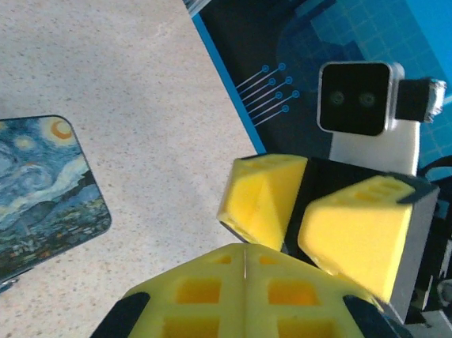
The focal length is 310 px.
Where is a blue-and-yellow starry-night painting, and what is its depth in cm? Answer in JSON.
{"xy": [47, 207], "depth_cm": 26.7}
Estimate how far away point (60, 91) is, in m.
0.41
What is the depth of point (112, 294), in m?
0.35
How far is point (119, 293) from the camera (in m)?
0.36
